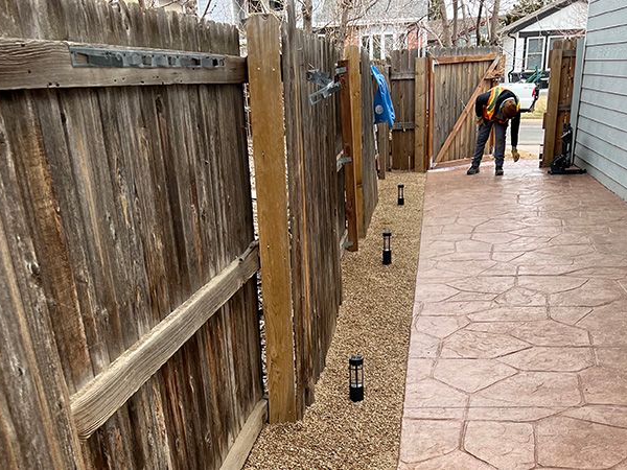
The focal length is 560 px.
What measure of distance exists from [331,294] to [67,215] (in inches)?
112

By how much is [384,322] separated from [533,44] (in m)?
30.6

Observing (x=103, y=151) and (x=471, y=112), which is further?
(x=471, y=112)

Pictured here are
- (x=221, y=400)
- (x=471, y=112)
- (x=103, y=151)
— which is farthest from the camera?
(x=471, y=112)

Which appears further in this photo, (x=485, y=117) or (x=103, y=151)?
(x=485, y=117)

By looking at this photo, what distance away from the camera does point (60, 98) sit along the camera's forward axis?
138 centimetres

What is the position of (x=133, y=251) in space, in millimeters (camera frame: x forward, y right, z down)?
(1747, -562, 51)

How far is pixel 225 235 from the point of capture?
2.46 m

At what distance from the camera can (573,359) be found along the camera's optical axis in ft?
11.3

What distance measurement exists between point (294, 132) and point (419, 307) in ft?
6.91

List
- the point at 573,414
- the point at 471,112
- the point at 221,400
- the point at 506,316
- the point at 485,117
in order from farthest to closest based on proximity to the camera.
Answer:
the point at 471,112, the point at 485,117, the point at 506,316, the point at 573,414, the point at 221,400

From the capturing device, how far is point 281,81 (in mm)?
2628

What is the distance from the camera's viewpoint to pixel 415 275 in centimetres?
528

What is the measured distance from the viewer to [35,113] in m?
1.30

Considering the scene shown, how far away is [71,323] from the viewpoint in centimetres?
145

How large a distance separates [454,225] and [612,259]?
1.84 metres

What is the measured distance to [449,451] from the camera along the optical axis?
275cm

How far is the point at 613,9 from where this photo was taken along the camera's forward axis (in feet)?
24.8

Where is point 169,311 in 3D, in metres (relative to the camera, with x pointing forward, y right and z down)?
(1.99, -0.51, 0.27)

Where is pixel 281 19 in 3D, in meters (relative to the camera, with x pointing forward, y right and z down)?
(2.81, -0.16, -1.08)

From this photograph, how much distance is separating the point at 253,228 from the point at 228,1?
15448 mm

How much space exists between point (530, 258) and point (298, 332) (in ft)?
9.90
